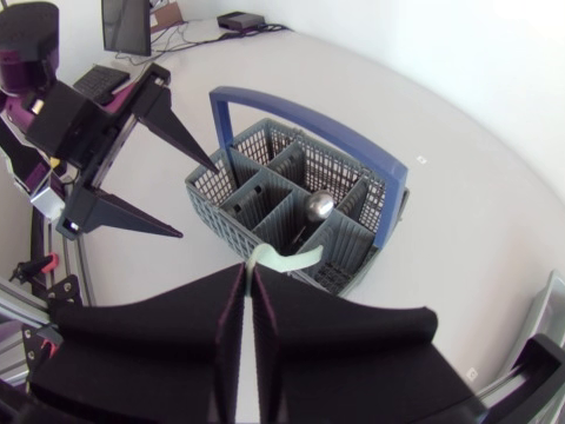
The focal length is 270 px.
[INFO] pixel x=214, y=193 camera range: 36.0 cm.
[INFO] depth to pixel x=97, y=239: 40.2 cm.
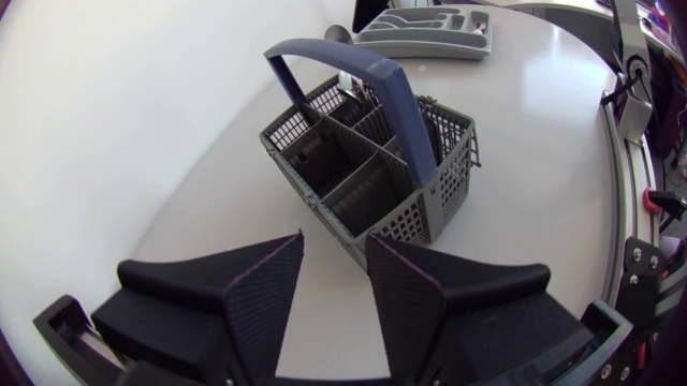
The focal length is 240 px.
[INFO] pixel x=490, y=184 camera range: 26.0 cm.
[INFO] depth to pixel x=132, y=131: 47.7 cm.
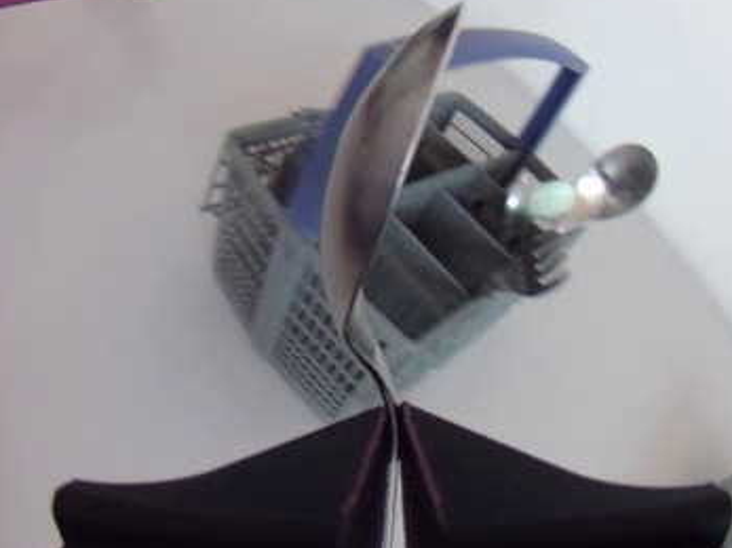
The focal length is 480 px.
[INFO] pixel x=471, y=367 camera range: 35.7 cm.
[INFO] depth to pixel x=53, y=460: 21.2 cm.
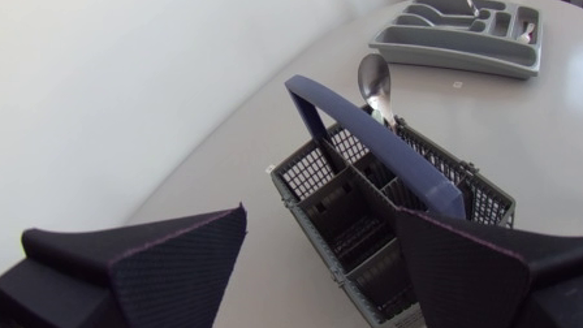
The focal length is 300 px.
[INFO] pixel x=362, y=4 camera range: 92.6 cm.
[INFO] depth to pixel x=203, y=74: 68.3 cm.
